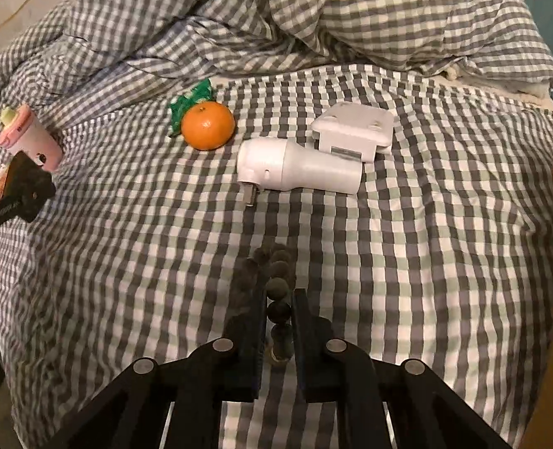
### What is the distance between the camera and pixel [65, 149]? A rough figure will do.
About 372 mm

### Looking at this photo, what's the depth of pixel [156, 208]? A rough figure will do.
About 236 mm

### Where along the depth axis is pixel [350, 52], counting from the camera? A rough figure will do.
About 280 mm

